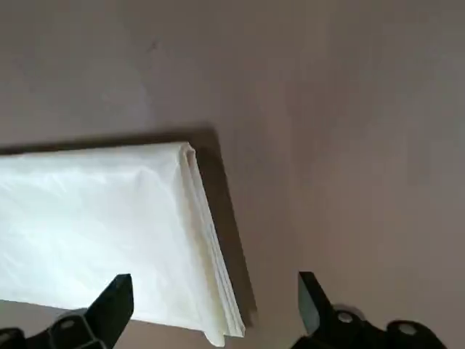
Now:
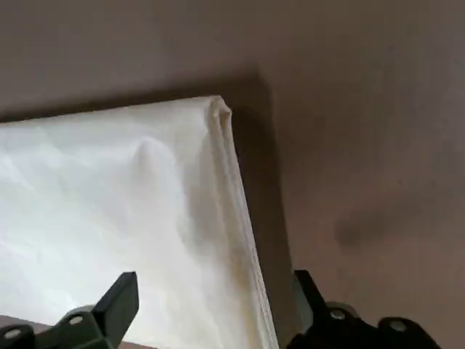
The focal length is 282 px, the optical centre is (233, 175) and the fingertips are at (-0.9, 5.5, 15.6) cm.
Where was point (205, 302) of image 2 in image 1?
[184, 277]
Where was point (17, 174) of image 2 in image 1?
[49, 187]
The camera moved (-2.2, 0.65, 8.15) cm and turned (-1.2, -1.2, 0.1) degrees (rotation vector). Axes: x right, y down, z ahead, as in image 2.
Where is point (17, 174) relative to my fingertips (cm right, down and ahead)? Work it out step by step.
Same point in image 1: (49, 187)
Lens distortion: small
Without the rotation = (49, 187) rotated by (1.2, 1.2, -0.1) degrees = (57, 181)
Parallax in x = 57 - 17 = 40 px
Pixels from centre = 57 - 233 = -176 px
Depth = (focal length * move right - pixels from centre * move ahead) / parallax = (282 * (-2.2) - (-176) * 8.15) / 40 = (-620.4 - (-1434.4)) / 40 = 814 / 40 = 20.4 cm
Right of the camera = (x - centre x) * depth / focal length = (17 - 233) * 20.4 / 282 = -15.6 cm
Down from the camera = (y - centre y) * depth / focal length = (174 - 175) * 20.4 / 282 = -0.1 cm
From the fingertips = (right, down, depth) - fingertips = (-15.6, -0.1, 20.4) - (-0.9, 5.5, 15.6) = (-14.7, -5.6, 4.8) cm
If I closed now, would that point be between the fingertips? no
